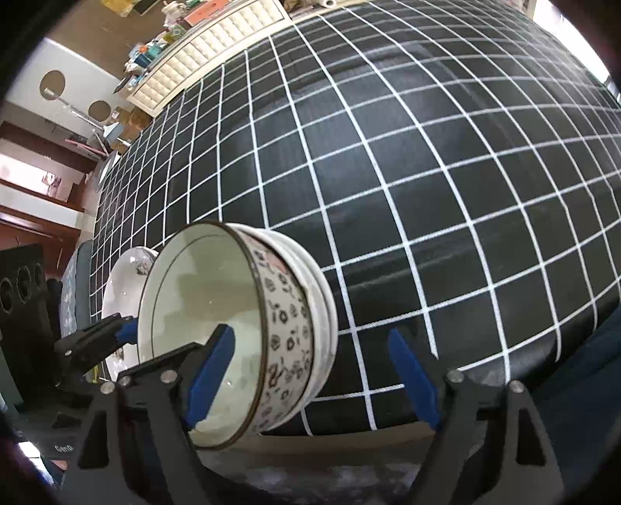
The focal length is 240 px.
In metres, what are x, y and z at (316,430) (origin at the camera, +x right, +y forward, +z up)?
(0.004, 0.145, -0.123)

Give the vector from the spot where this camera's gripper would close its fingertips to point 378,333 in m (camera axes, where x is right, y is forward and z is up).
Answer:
(0.042, 0.015, -0.008)

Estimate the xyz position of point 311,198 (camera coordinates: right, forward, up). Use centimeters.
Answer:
(0.0, 18.0, 5.1)

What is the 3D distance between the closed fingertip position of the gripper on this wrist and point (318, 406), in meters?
0.069

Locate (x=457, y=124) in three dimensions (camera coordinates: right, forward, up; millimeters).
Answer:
(121, 143, 115)

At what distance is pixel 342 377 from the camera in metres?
0.147

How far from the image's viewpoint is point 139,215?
0.287m

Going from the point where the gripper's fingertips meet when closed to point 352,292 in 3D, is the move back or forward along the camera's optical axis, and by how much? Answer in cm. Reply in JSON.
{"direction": "forward", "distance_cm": 2.6}

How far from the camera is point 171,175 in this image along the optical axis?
0.876ft

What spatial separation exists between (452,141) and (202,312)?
21.5cm

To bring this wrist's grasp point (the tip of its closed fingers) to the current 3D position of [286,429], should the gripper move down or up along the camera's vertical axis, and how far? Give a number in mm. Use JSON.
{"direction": "down", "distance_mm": 93}

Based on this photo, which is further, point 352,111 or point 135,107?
point 135,107

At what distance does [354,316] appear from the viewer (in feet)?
0.499

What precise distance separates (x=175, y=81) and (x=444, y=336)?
1.754 metres

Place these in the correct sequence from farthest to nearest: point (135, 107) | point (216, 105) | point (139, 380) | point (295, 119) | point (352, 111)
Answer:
point (135, 107)
point (216, 105)
point (295, 119)
point (352, 111)
point (139, 380)

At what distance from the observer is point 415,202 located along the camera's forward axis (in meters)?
0.150

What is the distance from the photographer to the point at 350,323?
0.152 m

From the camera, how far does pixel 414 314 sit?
0.138 meters

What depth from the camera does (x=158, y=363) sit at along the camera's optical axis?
0.086m

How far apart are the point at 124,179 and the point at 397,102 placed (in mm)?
499

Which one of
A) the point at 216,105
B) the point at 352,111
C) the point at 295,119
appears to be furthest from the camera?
the point at 216,105

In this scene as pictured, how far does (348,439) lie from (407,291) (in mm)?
112

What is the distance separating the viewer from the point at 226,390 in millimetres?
115

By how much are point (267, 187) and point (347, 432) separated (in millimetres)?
206

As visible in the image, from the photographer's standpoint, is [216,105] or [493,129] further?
[216,105]

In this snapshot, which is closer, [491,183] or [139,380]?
[139,380]

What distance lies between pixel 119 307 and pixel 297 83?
1.116 ft
